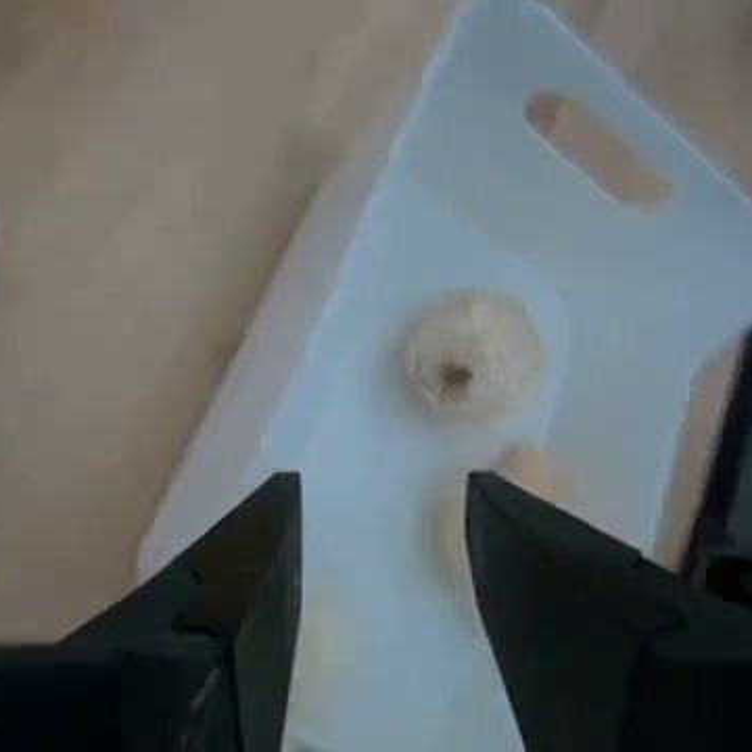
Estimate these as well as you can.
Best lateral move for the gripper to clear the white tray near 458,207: left.
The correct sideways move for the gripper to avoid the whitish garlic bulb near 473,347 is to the left.
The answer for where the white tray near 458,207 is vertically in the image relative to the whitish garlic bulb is up.
